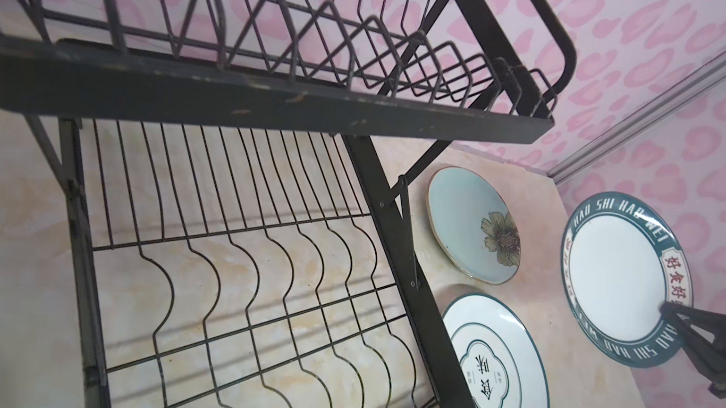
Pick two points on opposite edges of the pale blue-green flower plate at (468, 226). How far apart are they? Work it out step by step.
True size: about 20.4 cm
Edge pixels: (437, 171), (509, 279)
Size in the image = sqrt((509 - 437)^2 + (279 - 171)^2) = 130 px
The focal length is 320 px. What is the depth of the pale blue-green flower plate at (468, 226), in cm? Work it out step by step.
Distance from the camera = focal length * true size / size in the image = 320 * 20.4 / 130 = 50.2 cm
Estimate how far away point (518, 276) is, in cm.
54.8
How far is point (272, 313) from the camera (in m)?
0.311
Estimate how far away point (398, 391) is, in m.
0.350
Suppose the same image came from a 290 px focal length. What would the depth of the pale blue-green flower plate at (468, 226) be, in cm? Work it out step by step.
Distance from the camera = focal length * true size / size in the image = 290 * 20.4 / 130 = 45.5 cm
